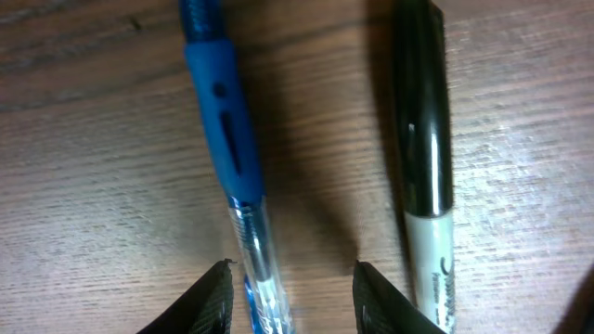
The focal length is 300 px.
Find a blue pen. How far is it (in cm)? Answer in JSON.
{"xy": [209, 52], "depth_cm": 6.7}
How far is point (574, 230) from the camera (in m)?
0.089
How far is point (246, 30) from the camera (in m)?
0.072
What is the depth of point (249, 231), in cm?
8.5
